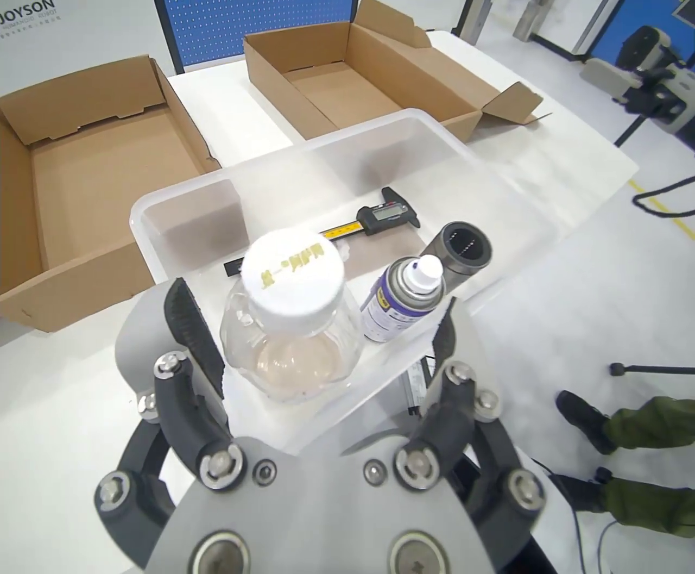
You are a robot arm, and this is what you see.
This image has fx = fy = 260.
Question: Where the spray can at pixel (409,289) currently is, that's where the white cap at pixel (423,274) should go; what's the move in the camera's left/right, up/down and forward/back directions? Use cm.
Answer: left 0.7, down 1.0, forward 0.8

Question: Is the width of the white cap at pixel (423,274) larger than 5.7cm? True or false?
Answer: False.

